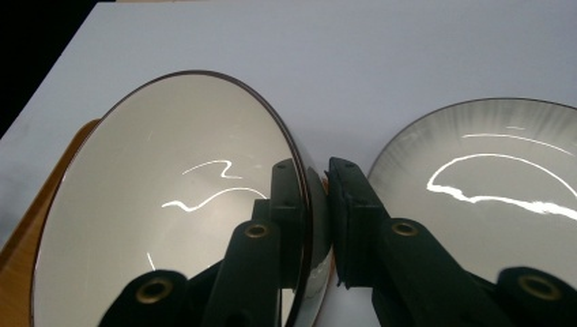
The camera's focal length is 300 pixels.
The distance between the lens and the spot at 455,213 is 219mm.
Checking the spot at 535,61 against the spot at 323,59, the farther from the camera turns out to be the spot at 323,59.
Out of the spot at 22,281 and the spot at 505,55, the one further from the camera is the spot at 22,281.
